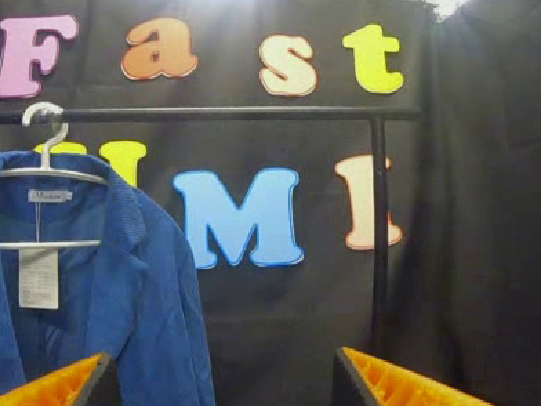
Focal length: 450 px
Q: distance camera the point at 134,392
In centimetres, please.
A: 52.4
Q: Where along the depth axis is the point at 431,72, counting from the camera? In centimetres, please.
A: 127.4
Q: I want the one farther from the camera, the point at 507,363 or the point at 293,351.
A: point at 293,351
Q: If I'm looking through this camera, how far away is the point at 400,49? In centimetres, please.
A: 129.6
